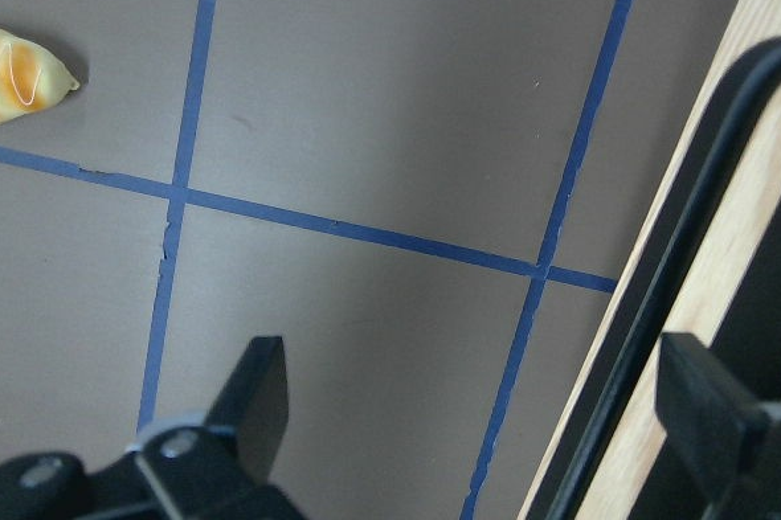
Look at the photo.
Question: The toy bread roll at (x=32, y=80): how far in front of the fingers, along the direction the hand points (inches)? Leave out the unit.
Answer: 7.9

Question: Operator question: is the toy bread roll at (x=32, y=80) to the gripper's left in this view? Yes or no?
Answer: yes

